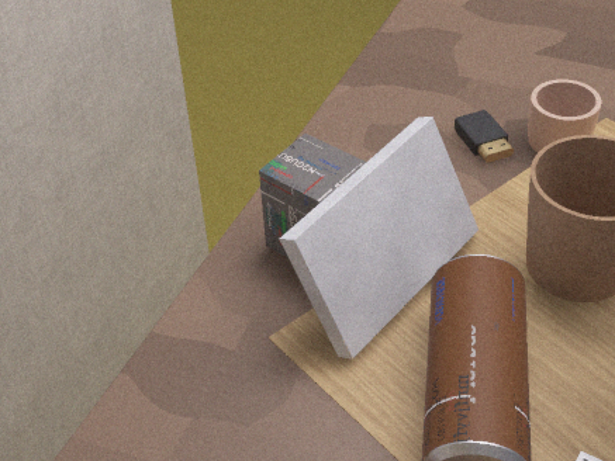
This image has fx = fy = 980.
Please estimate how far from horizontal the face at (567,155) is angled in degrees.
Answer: approx. 86°
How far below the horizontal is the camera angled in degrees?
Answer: approx. 44°
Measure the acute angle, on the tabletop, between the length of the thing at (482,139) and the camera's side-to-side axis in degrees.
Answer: approx. 69°
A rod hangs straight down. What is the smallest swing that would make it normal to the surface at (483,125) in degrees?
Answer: approx. 0°
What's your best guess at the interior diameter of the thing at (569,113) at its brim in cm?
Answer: approx. 3.9 cm
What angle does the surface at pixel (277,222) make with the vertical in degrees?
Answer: approx. 0°
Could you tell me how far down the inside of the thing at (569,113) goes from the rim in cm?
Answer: approx. 2.9 cm
